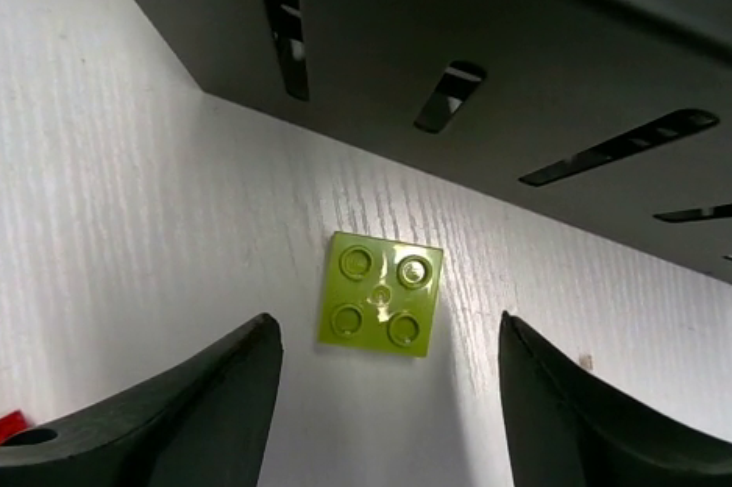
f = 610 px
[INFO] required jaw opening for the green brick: 33 mm
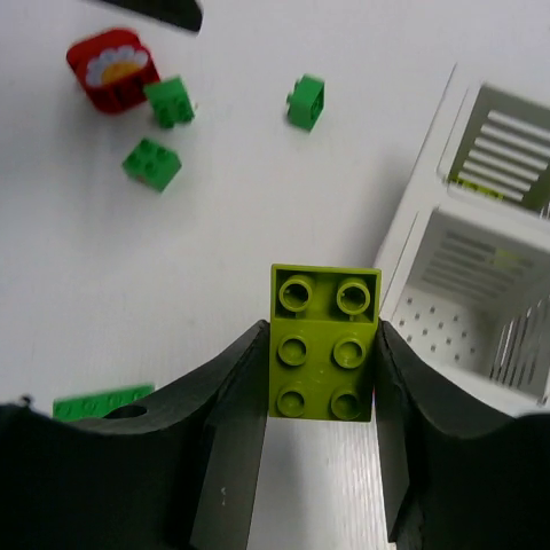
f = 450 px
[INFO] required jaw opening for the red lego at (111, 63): 62 mm
